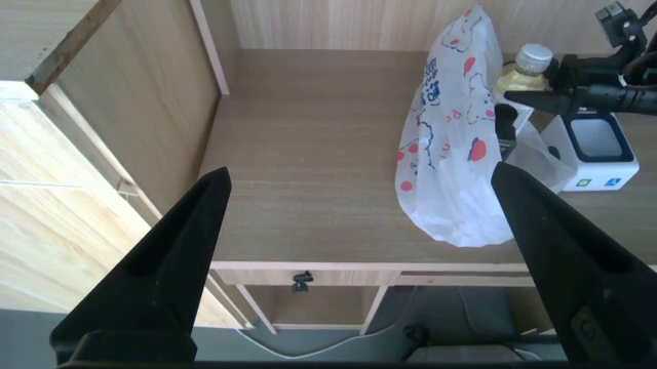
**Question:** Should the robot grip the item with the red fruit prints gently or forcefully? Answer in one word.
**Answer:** Gently

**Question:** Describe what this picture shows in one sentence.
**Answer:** Two black gripper fingers reach over a wooden desk that holds a printed white plastic bag, a bottle with a pale cap and a small white device with a dark screen, with another black robotic gripper at the upper right.

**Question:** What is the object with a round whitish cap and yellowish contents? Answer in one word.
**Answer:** Bottle

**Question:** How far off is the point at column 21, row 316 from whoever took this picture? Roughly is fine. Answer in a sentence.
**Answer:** Along the camera's viewing axis, the point at column 21, row 316 is 1146 mm out.

